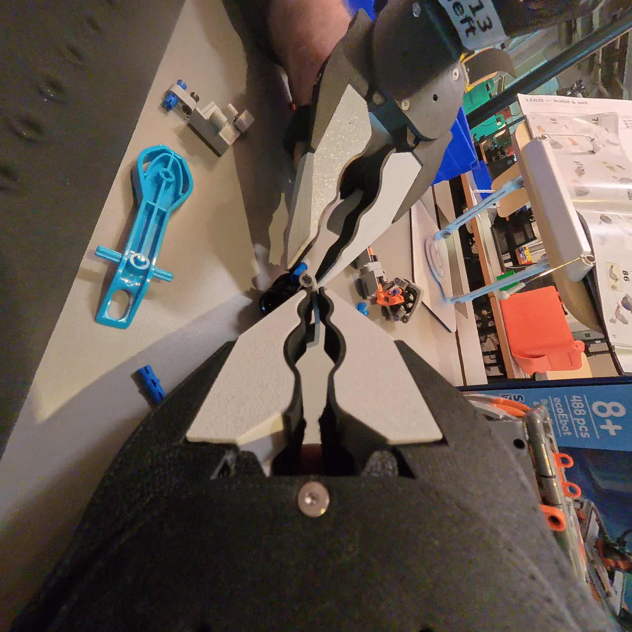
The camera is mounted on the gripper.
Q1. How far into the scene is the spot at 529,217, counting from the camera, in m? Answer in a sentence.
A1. From the lens, the spot at 529,217 is about 3.522 meters away.

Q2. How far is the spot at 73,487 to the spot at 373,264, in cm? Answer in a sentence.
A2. The vector from the spot at 73,487 to the spot at 373,264 has a length of 25.7 centimeters.

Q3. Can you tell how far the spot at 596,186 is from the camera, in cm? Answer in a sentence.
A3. The z-distance from the camera to the spot at 596,186 is 32.7 centimeters.

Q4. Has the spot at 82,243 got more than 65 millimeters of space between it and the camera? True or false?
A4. True.

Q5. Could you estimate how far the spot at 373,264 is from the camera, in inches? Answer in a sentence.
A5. The camera sees the spot at 373,264 at a depth of 10.8 inches.

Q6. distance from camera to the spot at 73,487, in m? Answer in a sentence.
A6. The depth of the spot at 73,487 is 0.093 meters.

